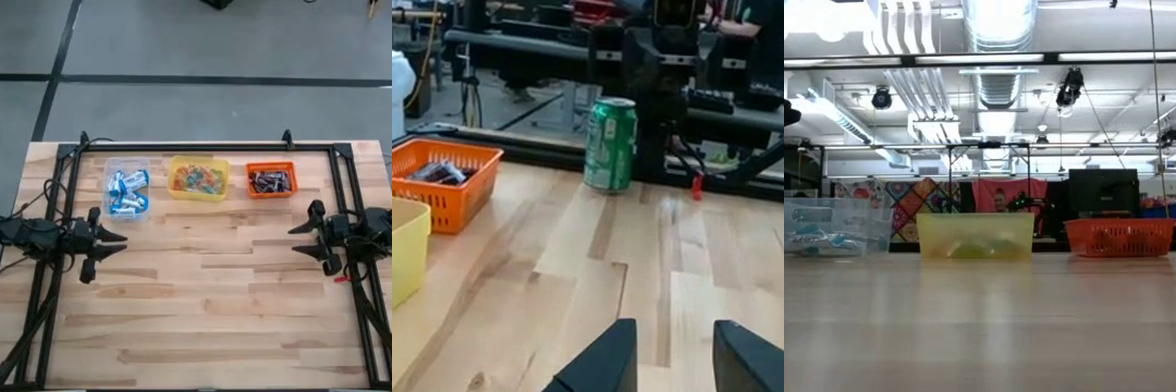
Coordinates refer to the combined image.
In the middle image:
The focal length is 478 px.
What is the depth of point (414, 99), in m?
3.995
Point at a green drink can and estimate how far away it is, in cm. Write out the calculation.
Pixel: (609, 143)
Endpoints: (585, 143), (634, 146)
Size in pixels = √((634 - 585)² + (146 - 143)²) = 49 px
Real size ≈ 6.5 cm
Distance = focal length × real size / size in pixels = 478 × 6.5 / 49 = 63.4 cm
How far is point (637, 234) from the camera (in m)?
0.557
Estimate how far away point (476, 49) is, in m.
1.059
